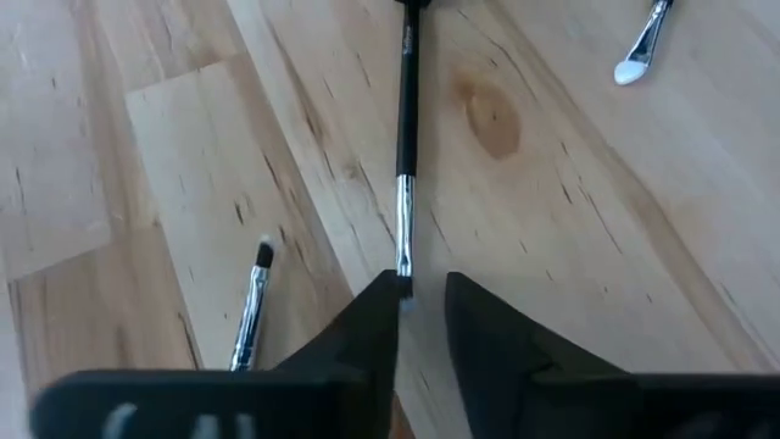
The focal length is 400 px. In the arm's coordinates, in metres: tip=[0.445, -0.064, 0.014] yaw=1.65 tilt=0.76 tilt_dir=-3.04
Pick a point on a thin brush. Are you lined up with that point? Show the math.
Thin brush: at (241, 360)
Spot straight below the gripper: (428, 294)
Offset right in the image ≈ -0.051 m
Offset up in the image ≈ -0.018 m
Image right, in the arm's axes = (cos(yaw), sin(yaw)) = (cos(1.65), sin(1.65)) = (-0.079, 0.997)
Image up, in the arm's axes = (-sin(yaw), cos(yaw)) = (-0.997, -0.079)
Move = offset right * image right + offset up * image up = -0.051 * (-0.079, 0.997) + (-0.018) * (-0.997, -0.079) = (0.022, -0.049) m
New position = tip + move = (0.445, -0.064) + (0.022, -0.049) = (0.467, -0.113) m
Distance to move = sqrt(0.022^2 + (-0.049)^2) = 0.054 m
Lined up (within 0.02 m)? 0.054 >= 0.02, so no
